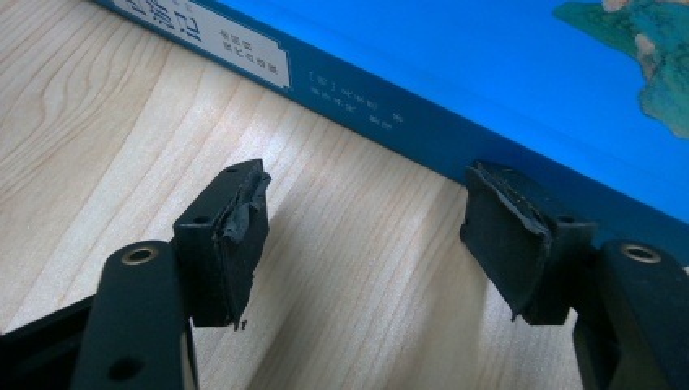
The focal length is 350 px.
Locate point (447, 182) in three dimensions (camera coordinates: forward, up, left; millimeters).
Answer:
(113, 4, -33)

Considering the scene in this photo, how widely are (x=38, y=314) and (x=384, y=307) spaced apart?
0.307 feet

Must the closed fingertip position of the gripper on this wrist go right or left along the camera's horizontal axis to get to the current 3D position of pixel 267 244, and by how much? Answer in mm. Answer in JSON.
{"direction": "left", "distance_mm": 32}

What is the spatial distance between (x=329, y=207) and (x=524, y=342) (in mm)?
65

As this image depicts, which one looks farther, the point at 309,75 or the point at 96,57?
the point at 96,57

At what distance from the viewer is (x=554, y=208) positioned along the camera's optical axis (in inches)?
2.71

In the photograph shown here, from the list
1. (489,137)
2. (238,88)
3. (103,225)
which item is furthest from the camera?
(238,88)

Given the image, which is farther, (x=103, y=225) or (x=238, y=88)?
(x=238, y=88)

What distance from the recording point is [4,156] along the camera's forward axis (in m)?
0.115

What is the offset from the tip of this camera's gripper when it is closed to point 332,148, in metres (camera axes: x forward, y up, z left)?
(0.006, 0.017, 0.014)

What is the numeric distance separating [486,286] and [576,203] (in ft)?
0.105

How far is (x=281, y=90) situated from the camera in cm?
12.3

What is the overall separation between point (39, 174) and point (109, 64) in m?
0.049

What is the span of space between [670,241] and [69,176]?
0.168m

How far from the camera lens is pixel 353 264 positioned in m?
0.101

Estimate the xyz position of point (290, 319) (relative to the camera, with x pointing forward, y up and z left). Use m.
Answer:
(0.095, -0.033, 0.015)

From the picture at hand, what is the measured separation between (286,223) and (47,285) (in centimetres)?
6.8

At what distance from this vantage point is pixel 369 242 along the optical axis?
0.104 m

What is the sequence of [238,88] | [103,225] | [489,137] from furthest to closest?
[238,88] > [103,225] > [489,137]

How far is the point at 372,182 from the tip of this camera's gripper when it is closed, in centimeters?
0.6

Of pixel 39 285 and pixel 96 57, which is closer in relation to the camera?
pixel 39 285

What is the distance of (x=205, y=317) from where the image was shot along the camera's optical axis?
6.9 centimetres

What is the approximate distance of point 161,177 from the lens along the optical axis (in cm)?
11.2

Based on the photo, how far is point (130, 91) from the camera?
127 mm

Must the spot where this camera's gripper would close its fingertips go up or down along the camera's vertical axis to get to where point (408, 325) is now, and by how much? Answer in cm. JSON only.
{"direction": "down", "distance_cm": 3.3}

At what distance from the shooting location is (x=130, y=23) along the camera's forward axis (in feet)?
0.468

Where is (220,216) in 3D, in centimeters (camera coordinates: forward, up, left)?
(6.8, -0.4, 2.4)
